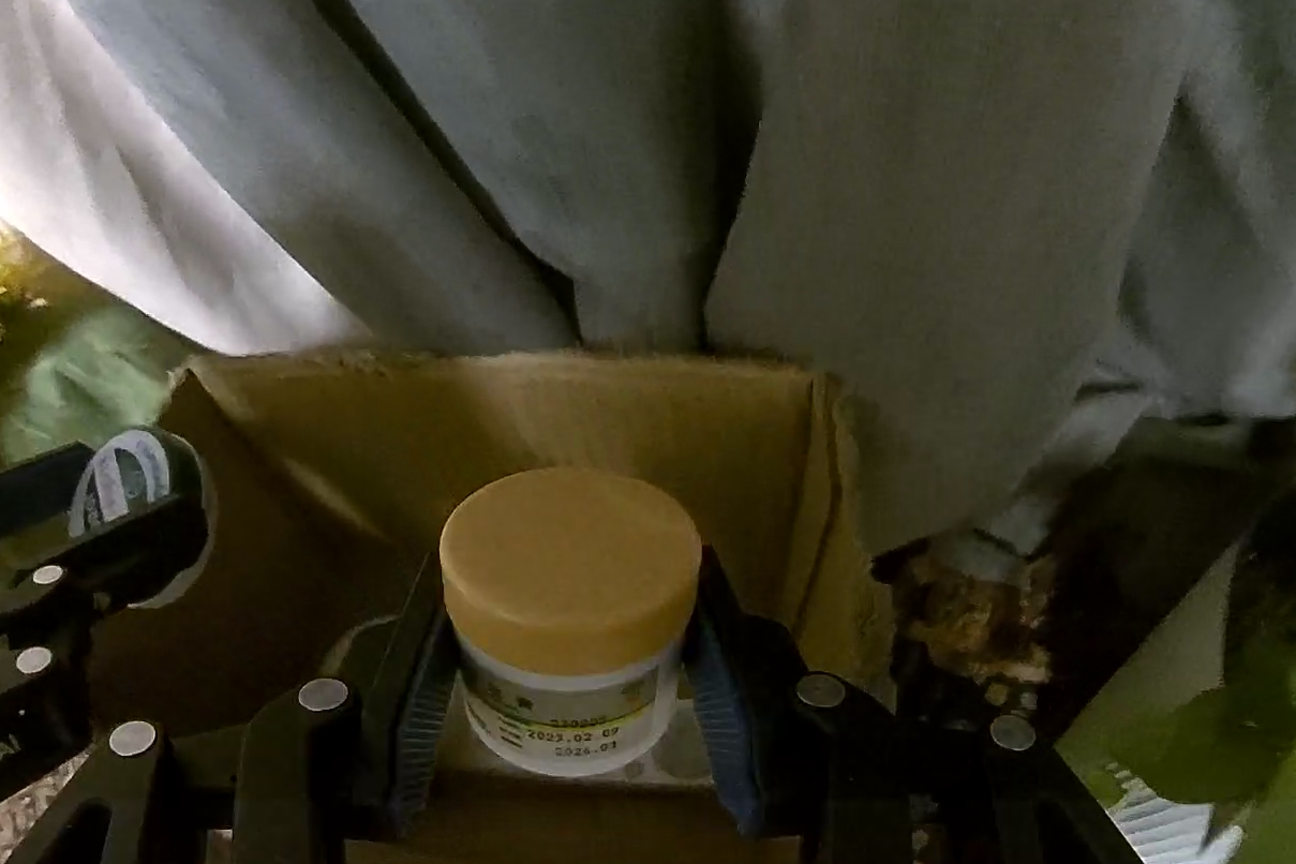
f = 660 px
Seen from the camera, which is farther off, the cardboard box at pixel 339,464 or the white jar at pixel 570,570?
the cardboard box
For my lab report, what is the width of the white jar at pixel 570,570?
3.5 cm
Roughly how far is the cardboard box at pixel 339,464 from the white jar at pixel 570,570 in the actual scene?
19.4 cm
